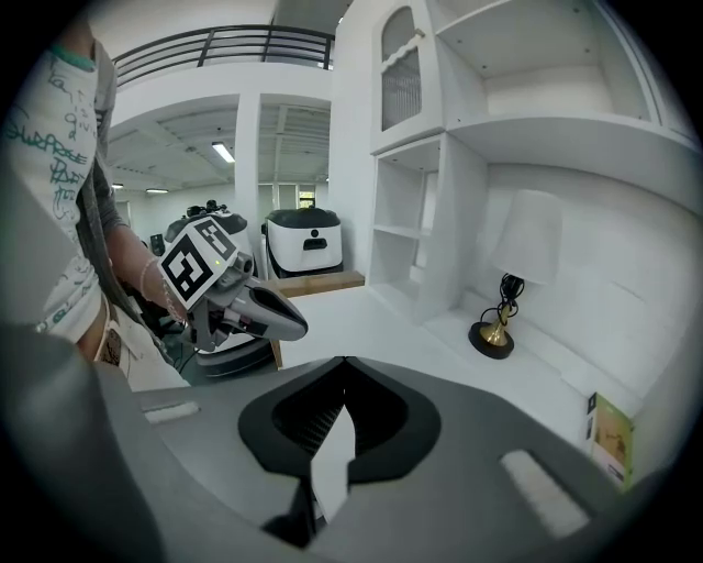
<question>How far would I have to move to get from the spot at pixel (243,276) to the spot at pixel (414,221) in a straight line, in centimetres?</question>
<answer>66 cm</answer>
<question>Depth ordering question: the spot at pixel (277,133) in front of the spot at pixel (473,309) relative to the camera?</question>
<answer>Nope</answer>
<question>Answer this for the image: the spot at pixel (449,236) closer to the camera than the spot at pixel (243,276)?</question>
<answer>Nope</answer>
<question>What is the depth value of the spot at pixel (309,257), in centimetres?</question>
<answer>111 cm</answer>
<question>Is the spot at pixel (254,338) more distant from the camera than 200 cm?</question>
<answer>Nope</answer>
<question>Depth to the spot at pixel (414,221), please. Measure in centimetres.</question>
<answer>65 cm</answer>
